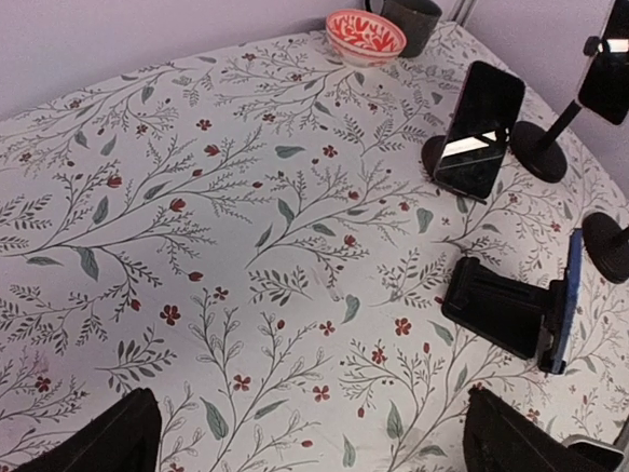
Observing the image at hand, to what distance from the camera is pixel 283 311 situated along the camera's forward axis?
299mm

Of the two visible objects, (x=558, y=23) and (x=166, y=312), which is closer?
(x=166, y=312)

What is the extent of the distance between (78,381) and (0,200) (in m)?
0.21

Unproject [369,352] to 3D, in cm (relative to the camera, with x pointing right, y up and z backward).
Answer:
(4.6, -9.7, -29.5)

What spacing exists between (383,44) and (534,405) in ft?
1.64

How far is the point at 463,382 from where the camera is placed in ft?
0.97

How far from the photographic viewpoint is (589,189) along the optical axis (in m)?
0.48

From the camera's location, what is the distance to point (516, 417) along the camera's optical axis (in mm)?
73

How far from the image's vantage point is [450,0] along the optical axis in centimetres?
63.5

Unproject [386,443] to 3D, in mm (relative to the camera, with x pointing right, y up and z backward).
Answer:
(58, -166, -260)

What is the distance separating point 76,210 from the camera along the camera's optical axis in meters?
0.30

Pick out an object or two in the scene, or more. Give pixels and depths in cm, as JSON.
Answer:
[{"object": "pole stand", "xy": [557, 127], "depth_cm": 42.9}, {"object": "black folding stand", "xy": [493, 307], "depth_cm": 32.9}, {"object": "phones", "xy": [568, 309], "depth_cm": 22.7}, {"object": "dark mug", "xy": [405, 15], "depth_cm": 45.7}, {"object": "red patterned bowl", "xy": [366, 36], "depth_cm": 48.9}]

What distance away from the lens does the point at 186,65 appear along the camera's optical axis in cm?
42.5

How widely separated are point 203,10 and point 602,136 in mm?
701

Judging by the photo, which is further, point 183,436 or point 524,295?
point 524,295

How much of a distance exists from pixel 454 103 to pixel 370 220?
27.2cm

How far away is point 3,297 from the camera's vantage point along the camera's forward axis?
9.67 inches

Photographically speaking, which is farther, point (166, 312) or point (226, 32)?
point (226, 32)
